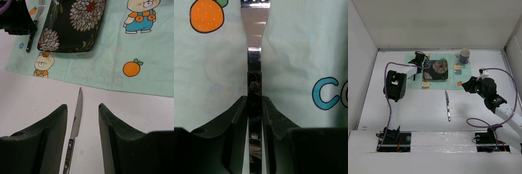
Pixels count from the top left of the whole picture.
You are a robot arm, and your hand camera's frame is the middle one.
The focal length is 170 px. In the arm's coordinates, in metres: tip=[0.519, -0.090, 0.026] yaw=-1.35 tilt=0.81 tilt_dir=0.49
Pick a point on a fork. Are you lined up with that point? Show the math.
Fork: at (255, 40)
Spot straight below the gripper: (254, 99)
Gap right in the picture: about 0.003 m
Gap up in the picture: about 0.052 m
Picture right, in the arm's axes = (cos(yaw), sin(yaw)) = (cos(-1.35), sin(-1.35)) = (0.219, -0.976)
Picture up, in the arm's axes = (-sin(yaw), cos(yaw)) = (0.976, 0.219)
Move = gap right * picture right + gap up * picture up = 0.003 * (0.219, -0.976) + 0.052 * (0.976, 0.219) = (0.051, 0.008) m
Goal = tip + move = (0.519, -0.090) + (0.051, 0.008) = (0.570, -0.082) m
Length of the move = sqrt(0.051^2 + 0.008^2) = 0.052 m
Lined up (within 0.02 m)? 0.052 >= 0.02, so no
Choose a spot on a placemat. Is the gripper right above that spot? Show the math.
Placemat: at (208, 70)
Spot straight below the gripper: (254, 99)
Gap right in the picture: about -0.046 m
Gap up in the picture: about 0.026 m
Picture right, in the arm's axes = (cos(yaw), sin(yaw)) = (cos(-1.35), sin(-1.35)) = (0.219, -0.976)
Picture up, in the arm's axes = (-sin(yaw), cos(yaw)) = (0.976, 0.219)
Move = gap right * picture right + gap up * picture up = -0.046 * (0.219, -0.976) + 0.026 * (0.976, 0.219) = (0.015, 0.051) m
Goal = tip + move = (0.519, -0.090) + (0.015, 0.051) = (0.534, -0.039) m
Length of the move = sqrt(0.015^2 + 0.051^2) = 0.053 m
Lined up (within 0.02 m)? 0.053 >= 0.02, so no
